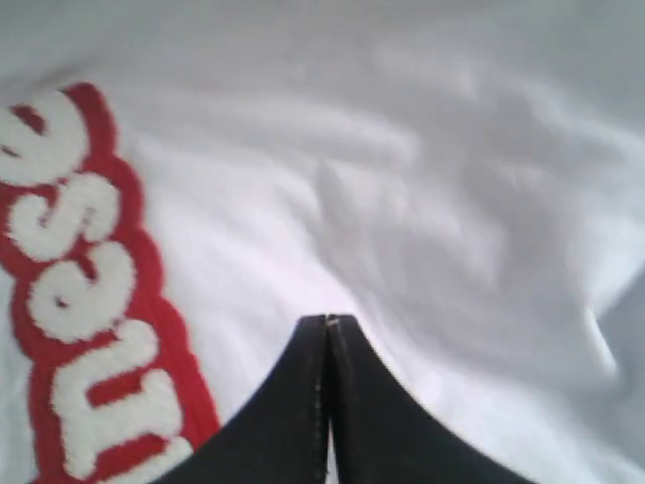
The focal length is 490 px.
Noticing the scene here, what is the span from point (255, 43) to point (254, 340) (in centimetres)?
14.0

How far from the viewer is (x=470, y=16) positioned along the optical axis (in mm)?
240

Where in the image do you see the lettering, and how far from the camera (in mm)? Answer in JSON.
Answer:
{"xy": [91, 303], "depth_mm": 232}

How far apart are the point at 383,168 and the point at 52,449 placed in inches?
7.97

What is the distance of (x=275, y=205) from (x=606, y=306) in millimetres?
168

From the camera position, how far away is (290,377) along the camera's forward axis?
0.285ft

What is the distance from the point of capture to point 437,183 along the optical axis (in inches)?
9.61

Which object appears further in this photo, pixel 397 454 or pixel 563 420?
pixel 563 420

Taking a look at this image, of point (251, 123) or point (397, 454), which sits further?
point (251, 123)

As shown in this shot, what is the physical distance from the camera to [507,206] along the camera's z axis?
0.806 ft

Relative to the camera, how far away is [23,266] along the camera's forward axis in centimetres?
23.0

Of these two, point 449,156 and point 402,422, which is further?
point 449,156

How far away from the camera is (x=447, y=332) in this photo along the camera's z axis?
24.6 centimetres

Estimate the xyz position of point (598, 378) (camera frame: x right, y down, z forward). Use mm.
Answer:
(137, 78, 247)

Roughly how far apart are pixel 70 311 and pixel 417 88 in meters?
0.194

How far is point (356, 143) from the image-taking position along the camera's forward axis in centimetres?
23.9

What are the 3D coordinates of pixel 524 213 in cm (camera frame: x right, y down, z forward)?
(10.0, -0.3, 24.5)

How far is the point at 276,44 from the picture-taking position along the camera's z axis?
0.768 feet
